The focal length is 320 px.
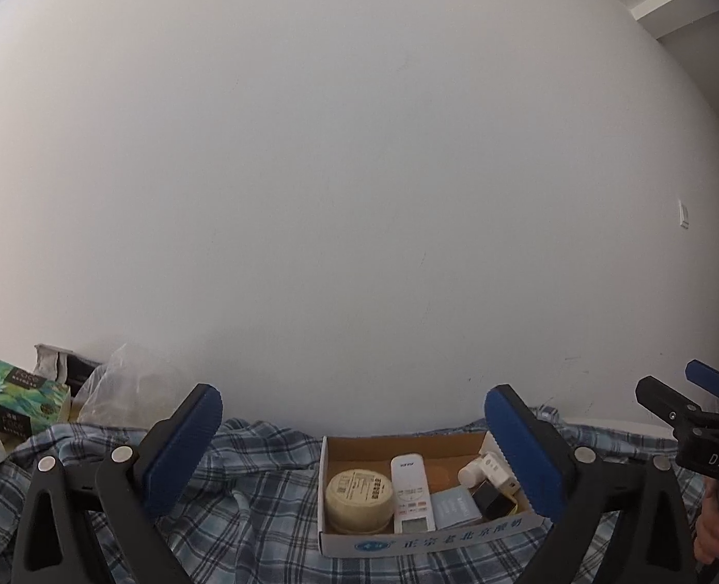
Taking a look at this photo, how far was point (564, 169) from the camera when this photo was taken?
0.51 m

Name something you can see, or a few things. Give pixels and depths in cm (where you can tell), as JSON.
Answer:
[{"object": "clear plastic bag", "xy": [122, 390]}, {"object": "blue card", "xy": [455, 509], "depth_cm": 26.1}, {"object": "round cream tin", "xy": [358, 499], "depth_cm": 25.5}, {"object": "green tissue pack", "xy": [19, 403]}, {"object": "black cube", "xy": [494, 501], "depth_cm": 26.3}, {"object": "cardboard box", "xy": [427, 540], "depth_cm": 21.7}]

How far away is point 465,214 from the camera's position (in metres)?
0.48

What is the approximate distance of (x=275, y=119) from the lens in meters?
0.42

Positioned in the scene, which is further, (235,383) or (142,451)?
(235,383)

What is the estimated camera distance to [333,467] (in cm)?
37.3

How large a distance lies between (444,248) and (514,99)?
0.35 metres

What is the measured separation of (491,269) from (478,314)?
7.9 centimetres

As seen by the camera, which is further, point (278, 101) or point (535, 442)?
point (278, 101)

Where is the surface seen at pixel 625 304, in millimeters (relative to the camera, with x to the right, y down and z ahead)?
(649, 30, 570)

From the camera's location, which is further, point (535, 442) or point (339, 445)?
point (339, 445)

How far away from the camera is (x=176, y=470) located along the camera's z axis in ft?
0.22

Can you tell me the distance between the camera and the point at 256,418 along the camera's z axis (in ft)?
1.48

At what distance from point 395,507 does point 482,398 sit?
0.30 meters

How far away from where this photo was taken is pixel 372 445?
394 millimetres

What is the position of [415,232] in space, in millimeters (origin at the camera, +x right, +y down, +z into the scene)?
(85, -91, 472)

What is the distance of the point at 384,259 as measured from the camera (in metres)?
0.47

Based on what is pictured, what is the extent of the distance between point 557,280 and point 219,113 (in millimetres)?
662
